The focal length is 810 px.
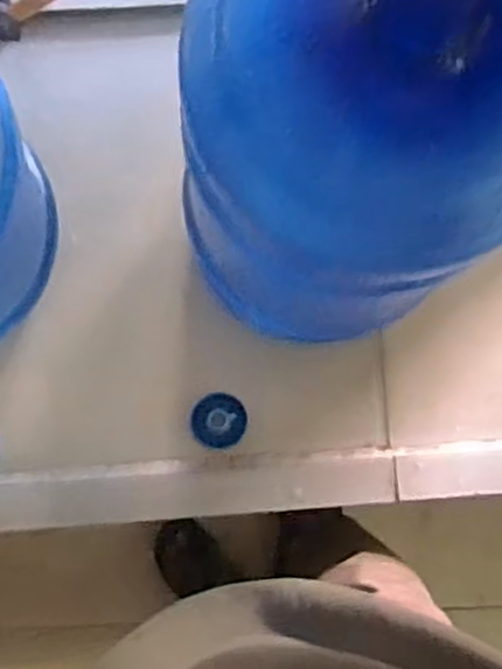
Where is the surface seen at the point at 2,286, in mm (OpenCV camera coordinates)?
(-221, -42, 717)

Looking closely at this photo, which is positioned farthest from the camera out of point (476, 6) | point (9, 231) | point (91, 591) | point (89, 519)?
point (91, 591)

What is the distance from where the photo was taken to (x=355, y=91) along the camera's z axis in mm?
481

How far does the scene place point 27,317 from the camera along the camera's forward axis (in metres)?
0.812

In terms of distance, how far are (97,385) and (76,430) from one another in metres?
0.051

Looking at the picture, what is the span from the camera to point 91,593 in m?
1.442

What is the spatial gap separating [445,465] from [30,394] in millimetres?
424

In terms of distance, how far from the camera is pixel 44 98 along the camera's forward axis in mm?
866

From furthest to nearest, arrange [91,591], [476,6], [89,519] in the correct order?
1. [91,591]
2. [89,519]
3. [476,6]

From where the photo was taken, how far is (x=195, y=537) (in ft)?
4.376

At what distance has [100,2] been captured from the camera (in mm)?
861

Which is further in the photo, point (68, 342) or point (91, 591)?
point (91, 591)

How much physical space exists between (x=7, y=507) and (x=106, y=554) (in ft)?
2.411

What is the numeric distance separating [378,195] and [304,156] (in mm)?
55

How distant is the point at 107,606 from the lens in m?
1.446

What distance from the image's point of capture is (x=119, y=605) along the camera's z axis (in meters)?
1.453

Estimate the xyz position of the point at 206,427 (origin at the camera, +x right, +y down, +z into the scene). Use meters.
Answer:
(-0.045, 0.094, 0.803)

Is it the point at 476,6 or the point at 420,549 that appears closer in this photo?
the point at 476,6

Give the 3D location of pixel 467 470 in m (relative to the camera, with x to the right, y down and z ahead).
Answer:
(0.216, 0.137, 0.803)

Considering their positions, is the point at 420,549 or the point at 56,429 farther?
the point at 420,549

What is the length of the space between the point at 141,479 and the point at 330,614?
332mm

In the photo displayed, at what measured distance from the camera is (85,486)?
0.777 metres

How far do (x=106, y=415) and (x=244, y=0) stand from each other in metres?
0.447
